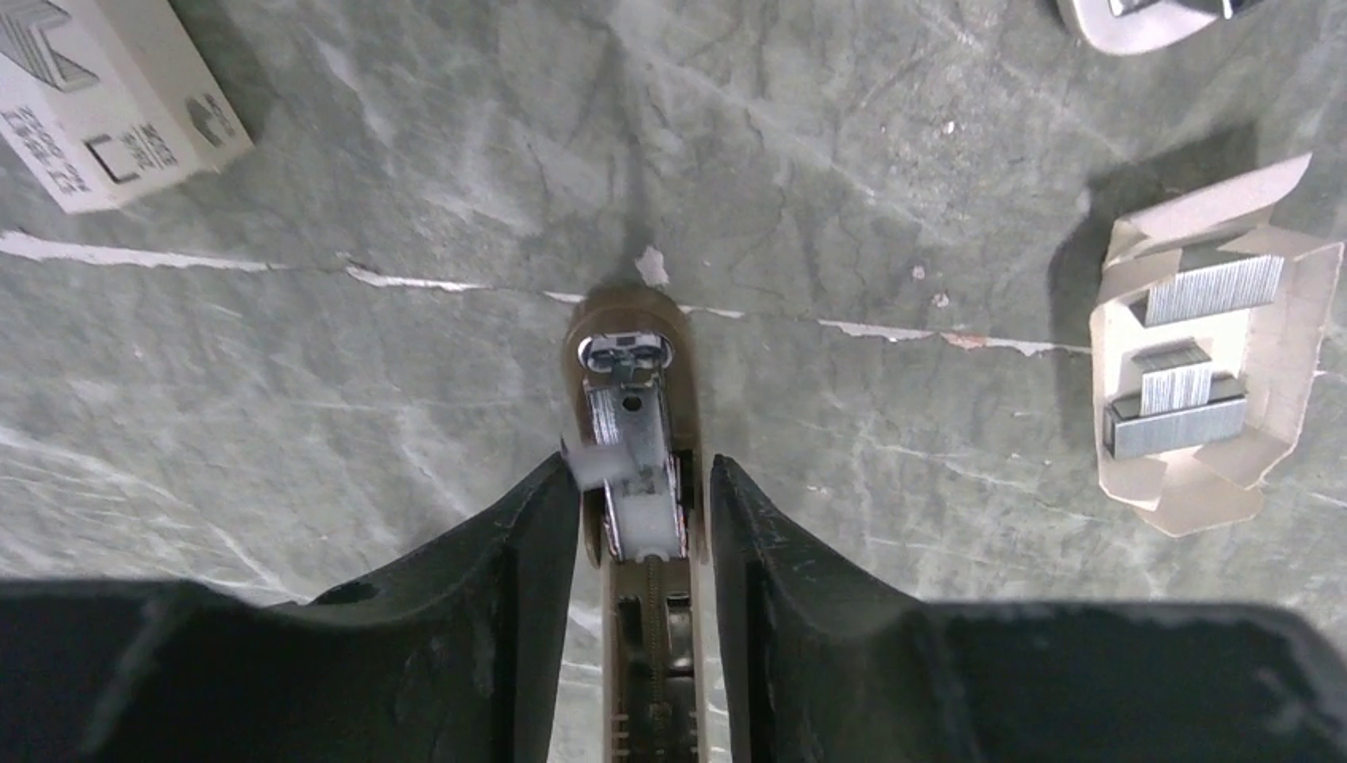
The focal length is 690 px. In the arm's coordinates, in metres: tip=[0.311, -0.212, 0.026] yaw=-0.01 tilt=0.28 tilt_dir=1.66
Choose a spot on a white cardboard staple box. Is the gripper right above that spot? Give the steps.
White cardboard staple box: pixel (119, 120)
Where the gripper would land: (643, 466)
Error right in the image ~ -0.079 m
Error up in the image ~ 0.073 m
Image right, in the arm's axes = (cos(yaw), sin(yaw)) = (cos(-0.01), sin(-0.01)) = (1.000, -0.010)
Image up, in the arm's axes = (-sin(yaw), cos(yaw)) = (0.010, 1.000)
Move = error right * image right + error up * image up = -0.079 * (1.000, -0.010) + 0.073 * (0.010, 1.000) = (-0.078, 0.074) m
New position = tip + move = (0.311, -0.212) + (-0.078, 0.074) = (0.233, -0.138) m
Length of the move = sqrt((-0.078)**2 + 0.074**2) = 0.108 m
Lined up (within 0.02 m)? 0.108 >= 0.02, so no
